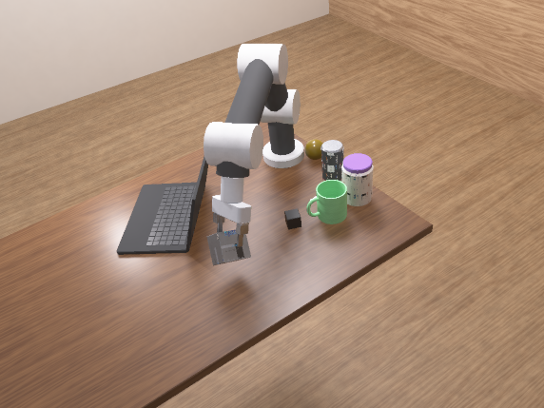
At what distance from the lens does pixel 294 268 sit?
1285mm

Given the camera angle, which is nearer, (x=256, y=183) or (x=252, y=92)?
(x=252, y=92)

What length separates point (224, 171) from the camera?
3.799 ft

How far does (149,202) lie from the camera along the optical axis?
60.71 inches

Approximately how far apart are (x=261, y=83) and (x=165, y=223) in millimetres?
501

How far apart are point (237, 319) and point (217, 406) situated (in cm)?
98.0

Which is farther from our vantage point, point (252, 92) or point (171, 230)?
point (171, 230)

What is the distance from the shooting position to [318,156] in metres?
1.608

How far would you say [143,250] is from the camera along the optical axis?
4.519ft

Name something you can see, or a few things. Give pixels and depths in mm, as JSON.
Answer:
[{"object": "ball", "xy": [314, 149], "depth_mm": 1597}, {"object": "mug", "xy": [330, 206], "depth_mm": 1358}, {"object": "laptop", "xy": [164, 217], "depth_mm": 1477}]

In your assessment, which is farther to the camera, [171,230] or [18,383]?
[171,230]

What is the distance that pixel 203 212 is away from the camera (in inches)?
58.88

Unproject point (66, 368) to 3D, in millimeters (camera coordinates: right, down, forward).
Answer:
(-472, 377, 1121)

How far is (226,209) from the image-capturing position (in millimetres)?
1197

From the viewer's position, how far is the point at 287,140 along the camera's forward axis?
159.0cm

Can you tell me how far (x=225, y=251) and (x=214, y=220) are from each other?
100 mm

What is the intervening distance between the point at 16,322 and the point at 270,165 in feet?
2.843

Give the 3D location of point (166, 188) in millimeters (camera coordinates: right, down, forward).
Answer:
(-336, -49, 1584)
